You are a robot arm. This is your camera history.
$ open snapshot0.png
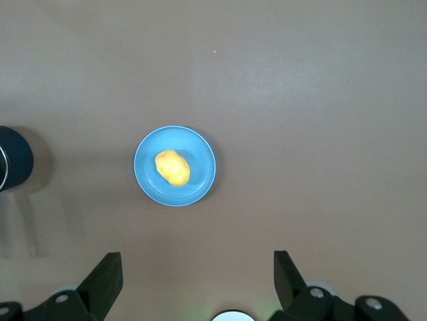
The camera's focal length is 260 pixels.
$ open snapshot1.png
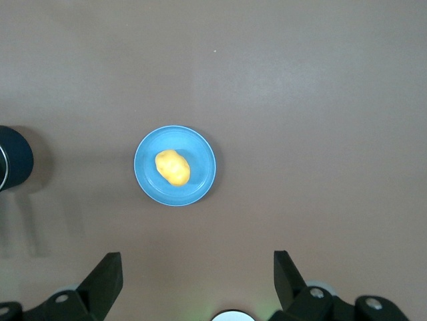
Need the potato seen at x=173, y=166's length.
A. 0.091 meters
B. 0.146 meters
A

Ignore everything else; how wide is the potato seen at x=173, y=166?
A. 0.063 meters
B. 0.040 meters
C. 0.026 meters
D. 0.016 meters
A

